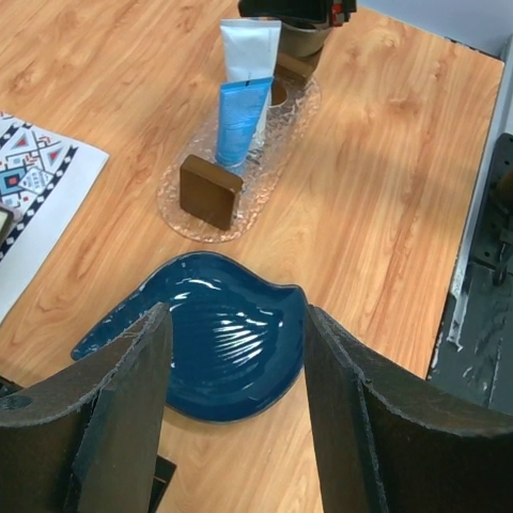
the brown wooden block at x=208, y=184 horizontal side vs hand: Left
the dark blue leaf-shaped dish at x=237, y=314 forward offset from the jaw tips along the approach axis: 6 inches
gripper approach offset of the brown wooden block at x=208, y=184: 10 inches
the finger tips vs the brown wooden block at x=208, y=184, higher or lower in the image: Lower
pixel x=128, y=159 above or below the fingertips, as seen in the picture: Above
